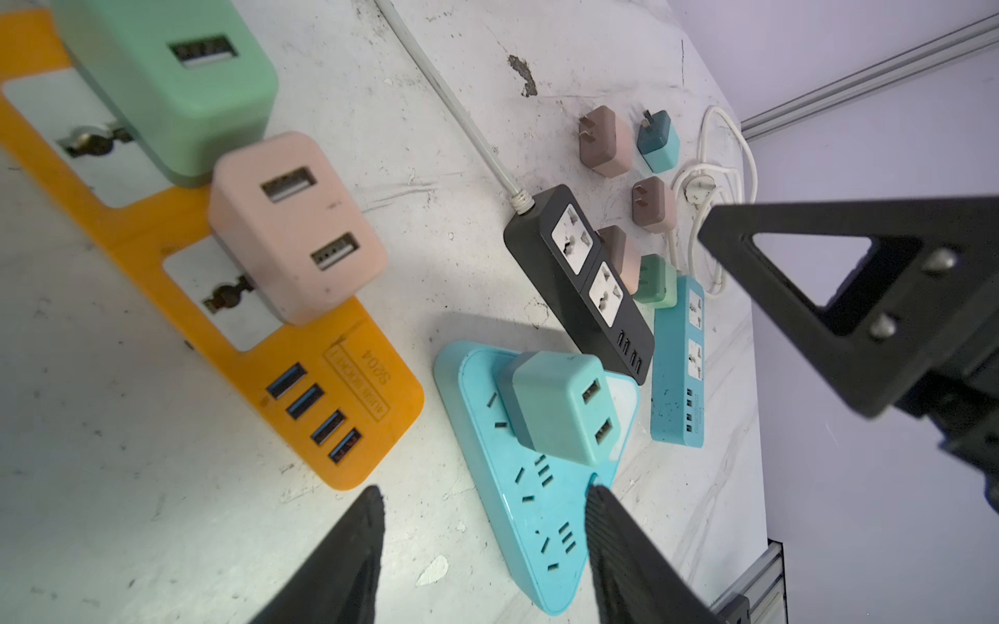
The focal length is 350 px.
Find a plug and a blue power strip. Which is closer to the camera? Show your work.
Plug: at (553, 386), depth: about 14.5 cm
Blue power strip: at (678, 356), depth: about 34.3 cm
Comparison: 14.5 < 34.3
Closer: plug
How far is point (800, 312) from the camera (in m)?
0.122
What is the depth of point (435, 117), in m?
0.210
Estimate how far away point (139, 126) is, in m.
0.092
